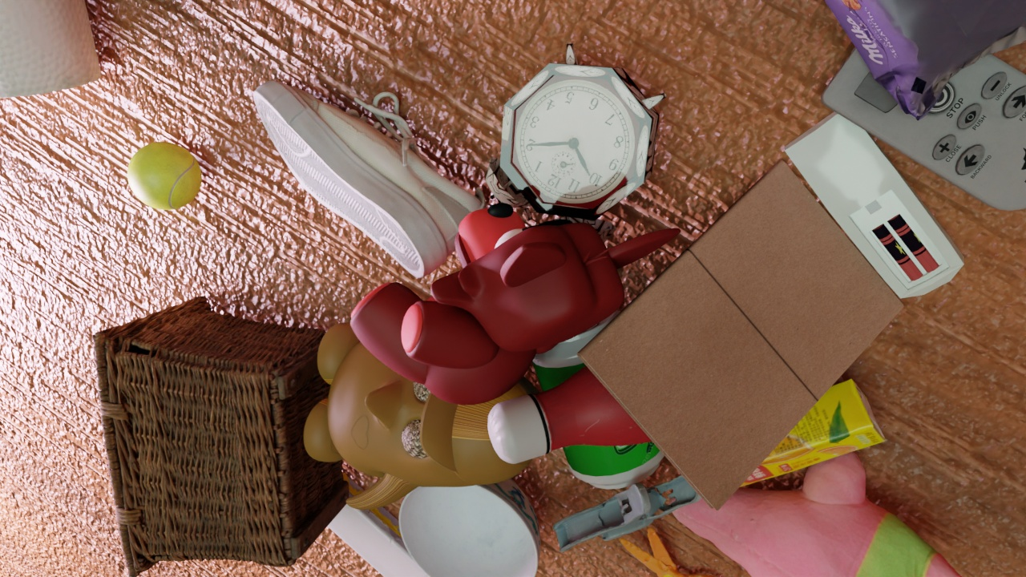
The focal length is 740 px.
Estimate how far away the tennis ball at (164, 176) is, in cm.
71.2
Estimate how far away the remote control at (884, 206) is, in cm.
51.4
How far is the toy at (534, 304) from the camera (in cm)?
51.3
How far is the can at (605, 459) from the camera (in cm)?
61.7
